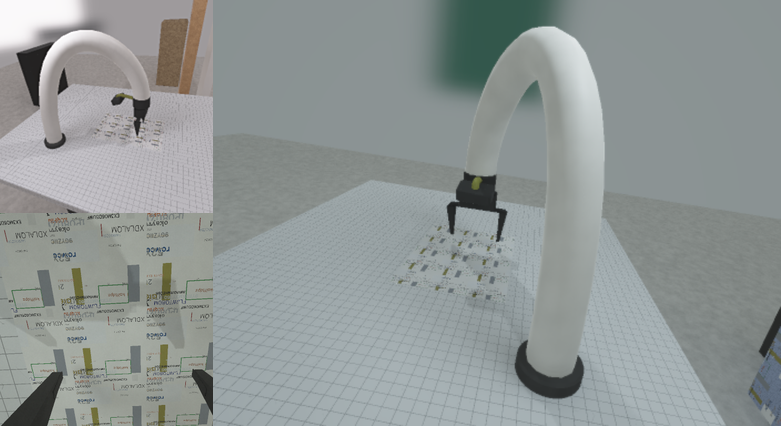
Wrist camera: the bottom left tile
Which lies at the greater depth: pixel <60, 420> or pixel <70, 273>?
Pixel <60, 420>.
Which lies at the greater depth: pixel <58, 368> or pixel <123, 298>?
Pixel <58, 368>.
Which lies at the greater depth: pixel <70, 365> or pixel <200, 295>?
Pixel <70, 365>.
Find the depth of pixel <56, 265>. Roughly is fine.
142 millimetres.
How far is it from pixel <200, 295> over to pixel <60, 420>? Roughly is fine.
180 millimetres.
